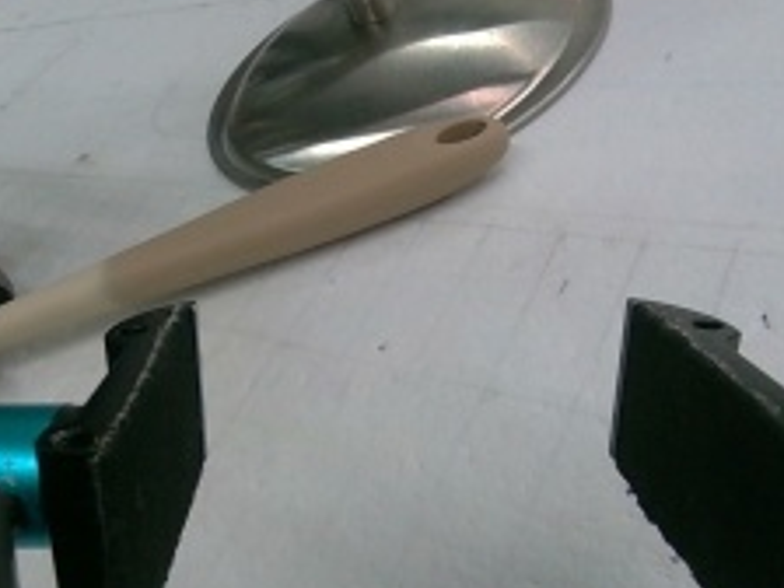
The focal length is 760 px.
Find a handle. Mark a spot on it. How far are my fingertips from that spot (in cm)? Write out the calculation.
Where the fingertips would meet: at (392, 372), depth ≈ 11.2 cm
Handle: at (397, 176), depth ≈ 20.3 cm
Ahead = object depth - fingertip depth = 20.3 - 11.2 = 9.1 cm
Right of the fingertips ≈ 0.9 cm
Down from the fingertips ≈ -4.7 cm
Straight-line distance = sqrt(ahead^2 + right^2 + down^2) = sqrt(9.1^2 + 0.9^2 + (-4.7)^2) = 10.3 cm
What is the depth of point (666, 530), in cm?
8.8
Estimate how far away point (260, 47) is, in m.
0.312
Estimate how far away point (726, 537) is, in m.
0.076
